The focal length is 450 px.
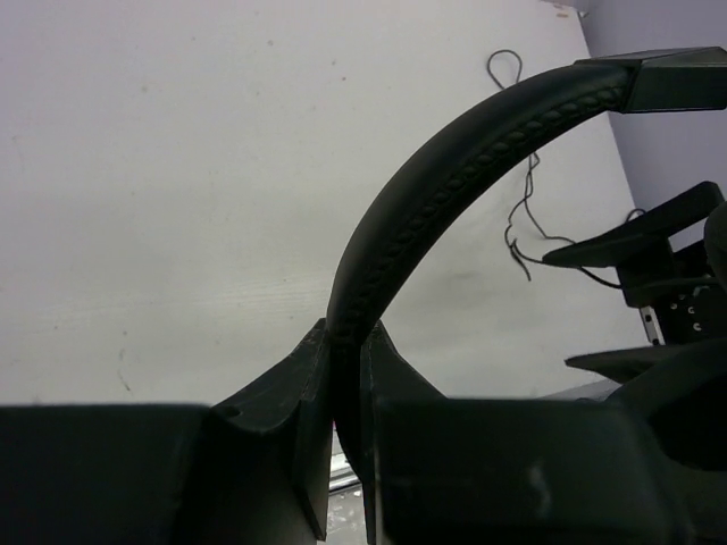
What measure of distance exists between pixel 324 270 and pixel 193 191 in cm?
17.7

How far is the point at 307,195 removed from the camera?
0.561 metres

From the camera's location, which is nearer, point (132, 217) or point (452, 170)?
point (452, 170)

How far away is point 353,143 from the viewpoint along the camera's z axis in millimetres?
603

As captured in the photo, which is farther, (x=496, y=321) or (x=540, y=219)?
(x=540, y=219)

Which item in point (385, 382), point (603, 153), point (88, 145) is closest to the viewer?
point (385, 382)

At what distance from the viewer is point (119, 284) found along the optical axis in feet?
1.506

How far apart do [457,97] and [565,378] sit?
0.460m

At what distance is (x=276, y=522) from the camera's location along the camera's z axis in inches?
2.55

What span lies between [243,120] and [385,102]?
20.9cm

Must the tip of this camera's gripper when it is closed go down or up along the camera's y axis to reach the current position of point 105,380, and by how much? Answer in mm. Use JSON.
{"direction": "down", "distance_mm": 85}

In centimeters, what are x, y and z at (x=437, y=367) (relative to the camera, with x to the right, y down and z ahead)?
(9.2, 11.5, 57.6)

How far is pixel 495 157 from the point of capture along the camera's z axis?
0.316 feet

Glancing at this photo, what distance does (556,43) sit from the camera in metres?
0.816

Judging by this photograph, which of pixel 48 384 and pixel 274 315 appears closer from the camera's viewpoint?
pixel 48 384

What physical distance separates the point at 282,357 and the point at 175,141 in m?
0.280

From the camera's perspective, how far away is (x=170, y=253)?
48.4 cm

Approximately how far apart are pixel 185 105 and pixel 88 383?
0.330 metres

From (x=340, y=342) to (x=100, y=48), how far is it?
1.857 ft

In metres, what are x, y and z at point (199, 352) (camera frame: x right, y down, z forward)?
(-0.179, 0.079, 0.474)

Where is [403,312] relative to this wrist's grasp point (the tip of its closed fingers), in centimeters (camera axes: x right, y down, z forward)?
(5.4, 2.8, 42.7)

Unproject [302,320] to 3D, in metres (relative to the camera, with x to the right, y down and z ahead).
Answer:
(-0.075, 0.050, 0.524)

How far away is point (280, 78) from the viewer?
1.912 feet

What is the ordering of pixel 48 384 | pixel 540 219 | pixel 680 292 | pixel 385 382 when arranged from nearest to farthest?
1. pixel 385 382
2. pixel 680 292
3. pixel 48 384
4. pixel 540 219

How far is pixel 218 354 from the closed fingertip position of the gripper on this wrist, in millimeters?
371

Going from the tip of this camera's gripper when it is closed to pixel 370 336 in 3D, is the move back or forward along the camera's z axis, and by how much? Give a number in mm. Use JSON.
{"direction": "back", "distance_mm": 27}

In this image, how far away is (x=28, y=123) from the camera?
0.459 metres
